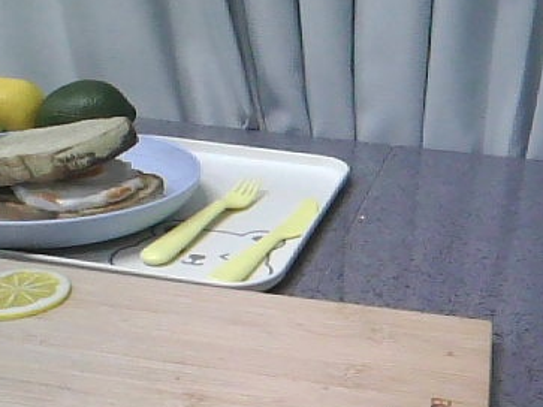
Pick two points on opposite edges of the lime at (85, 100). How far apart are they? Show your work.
Real span ≈ 7.5 cm
Edge pixels: (42, 104), (127, 98)
Apparent span = sqrt((127 - 42)^2 + (104 - 98)^2) = 85 px
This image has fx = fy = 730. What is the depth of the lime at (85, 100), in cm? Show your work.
Distance = focal length * real span / apparent span = 730 * 7.5 / 85 = 64.4 cm
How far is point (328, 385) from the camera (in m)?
0.380
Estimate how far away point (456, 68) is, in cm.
73.5
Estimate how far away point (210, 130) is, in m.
0.813
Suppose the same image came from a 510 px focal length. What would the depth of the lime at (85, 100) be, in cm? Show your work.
Distance = focal length * real span / apparent span = 510 * 7.5 / 85 = 45.0 cm
